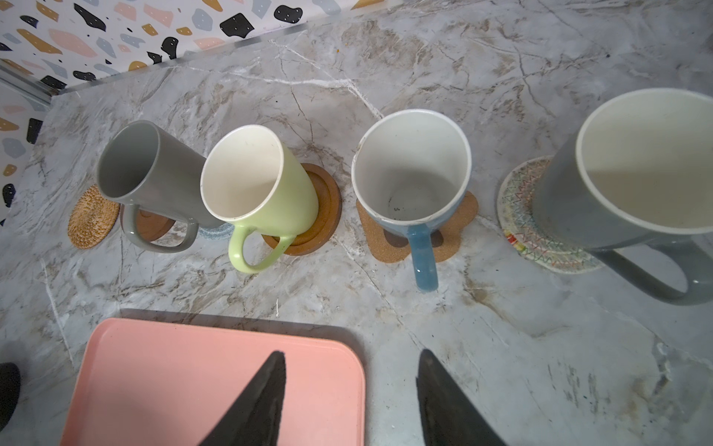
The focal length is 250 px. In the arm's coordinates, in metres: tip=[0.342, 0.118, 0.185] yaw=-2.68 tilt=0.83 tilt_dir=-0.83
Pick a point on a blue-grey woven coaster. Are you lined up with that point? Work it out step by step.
Blue-grey woven coaster: at (215, 231)
Where the gripper would land if lowered vertically: (398, 331)
Error right in the picture: about -0.231 m
Error up in the picture: about 0.114 m
Picture right, in the arm's axes = (cos(yaw), sin(yaw)) = (cos(-2.68), sin(-2.68)) = (-0.895, -0.445)
Picture up, in the arm's axes = (-sin(yaw), cos(yaw)) = (0.445, -0.895)
Move = error right * picture right + error up * picture up = -0.231 * (-0.895, -0.445) + 0.114 * (0.445, -0.895) = (0.257, 0.001) m
Target = tip + move = (0.342, 0.118) + (0.257, 0.001) = (0.599, 0.119) m
Length of the move = sqrt(0.257^2 + 0.001^2) = 0.257 m
Lined up (within 0.02 m)? 0.257 >= 0.02, so no
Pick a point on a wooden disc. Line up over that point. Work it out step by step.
Wooden disc: at (328, 208)
Where the gripper would land if lowered vertically: (398, 331)
Error right in the picture: about -0.071 m
Error up in the picture: about 0.125 m
Picture right, in the arm's axes = (cos(yaw), sin(yaw)) = (cos(-2.68), sin(-2.68)) = (-0.895, -0.445)
Picture up, in the arm's axes = (-sin(yaw), cos(yaw)) = (0.445, -0.895)
Move = error right * picture right + error up * picture up = -0.071 * (-0.895, -0.445) + 0.125 * (0.445, -0.895) = (0.119, -0.080) m
Target = tip + move = (0.342, 0.118) + (0.119, -0.080) = (0.461, 0.038) m
Length of the move = sqrt(0.119^2 + (-0.080)^2) = 0.143 m
Lined up before moving (within 0.02 m)? 0.143 >= 0.02, so no
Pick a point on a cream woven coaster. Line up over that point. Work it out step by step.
Cream woven coaster: at (521, 216)
Where the gripper would land if lowered vertically: (398, 331)
Error right in the picture: about 0.124 m
Error up in the picture: about 0.097 m
Picture right, in the arm's axes = (cos(yaw), sin(yaw)) = (cos(-2.68), sin(-2.68)) = (-0.895, -0.445)
Picture up, in the arm's axes = (-sin(yaw), cos(yaw)) = (0.445, -0.895)
Move = error right * picture right + error up * picture up = 0.124 * (-0.895, -0.445) + 0.097 * (0.445, -0.895) = (-0.068, -0.142) m
Target = tip + move = (0.342, 0.118) + (-0.068, -0.142) = (0.274, -0.024) m
Length of the move = sqrt((-0.068)^2 + (-0.142)^2) = 0.157 m
Lined up before moving (within 0.02 m)? 0.157 >= 0.02, so no
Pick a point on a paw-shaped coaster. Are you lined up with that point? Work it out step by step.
Paw-shaped coaster: at (385, 247)
Where the gripper would land if lowered vertically: (398, 331)
Error right in the picture: about -0.007 m
Error up in the picture: about 0.078 m
Picture right, in the arm's axes = (cos(yaw), sin(yaw)) = (cos(-2.68), sin(-2.68)) = (-0.895, -0.445)
Picture up, in the arm's axes = (-sin(yaw), cos(yaw)) = (0.445, -0.895)
Move = error right * picture right + error up * picture up = -0.007 * (-0.895, -0.445) + 0.078 * (0.445, -0.895) = (0.041, -0.067) m
Target = tip + move = (0.342, 0.118) + (0.041, -0.067) = (0.383, 0.051) m
Length of the move = sqrt(0.041^2 + (-0.067)^2) = 0.079 m
Lined up (within 0.02 m)? 0.079 >= 0.02, so no
